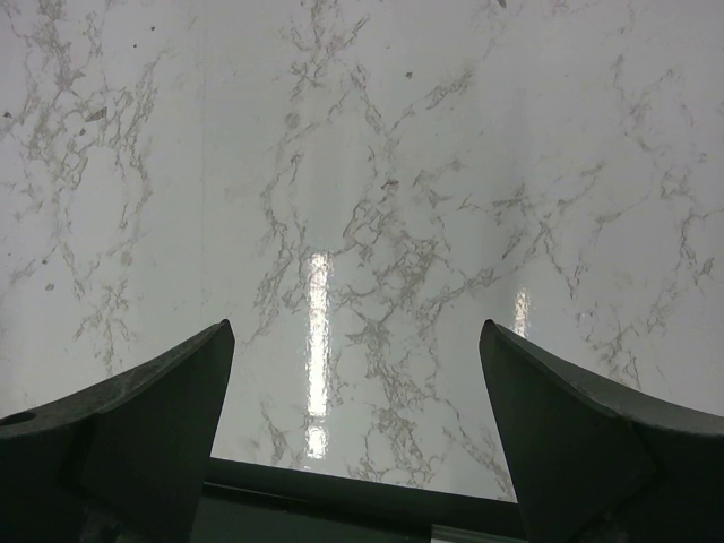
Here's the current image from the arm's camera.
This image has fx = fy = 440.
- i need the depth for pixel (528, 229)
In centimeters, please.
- around 30.7 cm
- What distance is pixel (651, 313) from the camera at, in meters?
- around 0.288 m
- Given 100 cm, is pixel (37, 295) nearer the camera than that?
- yes
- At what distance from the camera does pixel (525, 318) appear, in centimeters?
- around 30.9 cm
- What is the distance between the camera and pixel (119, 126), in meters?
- around 0.393 m
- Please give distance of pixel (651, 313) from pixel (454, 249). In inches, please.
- around 5.3 in
